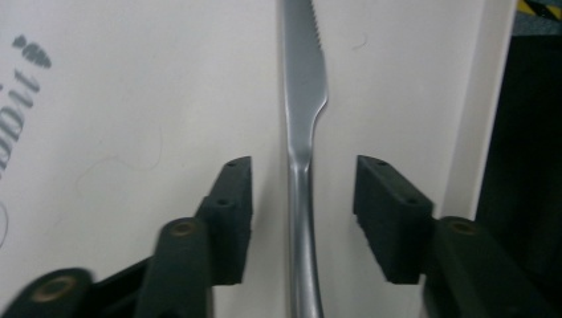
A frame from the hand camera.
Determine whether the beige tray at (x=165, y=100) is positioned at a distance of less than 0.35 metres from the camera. yep
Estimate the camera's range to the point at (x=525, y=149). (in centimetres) 15.3 centimetres
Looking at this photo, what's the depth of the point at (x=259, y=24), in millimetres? 149 millimetres
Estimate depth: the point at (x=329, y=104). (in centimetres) 14.7 centimetres
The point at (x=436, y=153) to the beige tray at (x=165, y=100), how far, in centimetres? 14.0 centimetres
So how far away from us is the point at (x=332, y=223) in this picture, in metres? 0.141 metres
